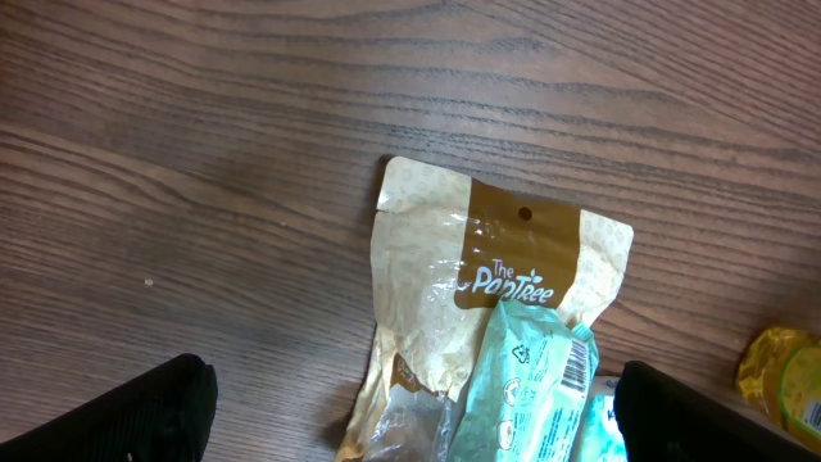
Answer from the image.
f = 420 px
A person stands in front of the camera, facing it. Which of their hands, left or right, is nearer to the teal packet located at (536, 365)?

Left.

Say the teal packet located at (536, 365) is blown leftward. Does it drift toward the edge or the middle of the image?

The middle.

